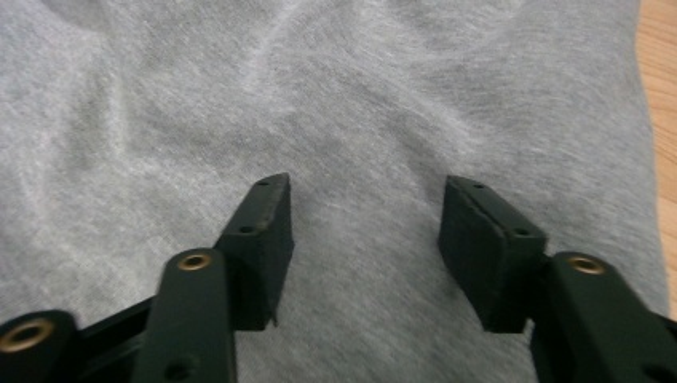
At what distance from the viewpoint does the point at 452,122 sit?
0.13 meters

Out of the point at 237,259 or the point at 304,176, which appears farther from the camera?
the point at 304,176

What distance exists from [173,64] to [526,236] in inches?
5.83

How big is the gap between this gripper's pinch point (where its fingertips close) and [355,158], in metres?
0.02

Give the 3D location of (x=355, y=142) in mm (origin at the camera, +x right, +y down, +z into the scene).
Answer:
(6, -17, 120)

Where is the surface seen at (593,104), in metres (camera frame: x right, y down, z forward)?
(0.093, -0.031, 0.125)

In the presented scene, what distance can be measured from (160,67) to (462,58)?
5.10 inches

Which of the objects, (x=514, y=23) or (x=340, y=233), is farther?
(x=514, y=23)

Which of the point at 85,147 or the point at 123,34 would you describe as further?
the point at 123,34

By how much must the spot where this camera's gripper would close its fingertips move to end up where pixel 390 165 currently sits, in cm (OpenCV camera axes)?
(0.9, -1.5, 0.3)

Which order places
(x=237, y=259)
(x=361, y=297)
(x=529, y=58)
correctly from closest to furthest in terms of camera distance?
(x=237, y=259), (x=361, y=297), (x=529, y=58)

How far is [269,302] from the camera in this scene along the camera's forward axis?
0.07 m

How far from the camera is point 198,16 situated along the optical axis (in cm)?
16.1

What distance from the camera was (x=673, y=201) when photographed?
0.12 m

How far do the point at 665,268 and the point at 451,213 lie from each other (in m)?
0.06

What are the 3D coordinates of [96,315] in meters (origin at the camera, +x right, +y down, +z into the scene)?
(-0.064, 0.033, 0.091)

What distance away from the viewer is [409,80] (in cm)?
14.0

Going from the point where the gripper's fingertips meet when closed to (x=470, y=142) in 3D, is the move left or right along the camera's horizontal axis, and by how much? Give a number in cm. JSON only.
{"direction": "right", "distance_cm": 3.7}

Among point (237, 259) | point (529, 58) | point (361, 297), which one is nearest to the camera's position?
point (237, 259)

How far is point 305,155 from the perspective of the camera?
118 millimetres

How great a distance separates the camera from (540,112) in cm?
12.3

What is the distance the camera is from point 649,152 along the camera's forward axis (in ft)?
0.39

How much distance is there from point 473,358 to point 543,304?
30 millimetres

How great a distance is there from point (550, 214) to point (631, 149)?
0.04 meters

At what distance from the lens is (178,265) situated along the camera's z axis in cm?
6.6

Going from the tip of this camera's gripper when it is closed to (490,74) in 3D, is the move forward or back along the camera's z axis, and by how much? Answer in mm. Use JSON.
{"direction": "forward", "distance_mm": 26}

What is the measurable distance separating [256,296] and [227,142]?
0.07 metres
